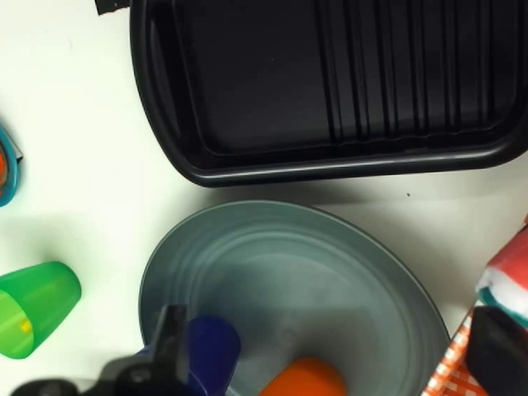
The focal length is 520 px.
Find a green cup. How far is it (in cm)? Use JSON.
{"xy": [23, 302], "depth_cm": 44.9}
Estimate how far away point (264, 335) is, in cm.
43.6
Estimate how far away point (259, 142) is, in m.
0.373
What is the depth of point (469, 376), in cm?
30.8
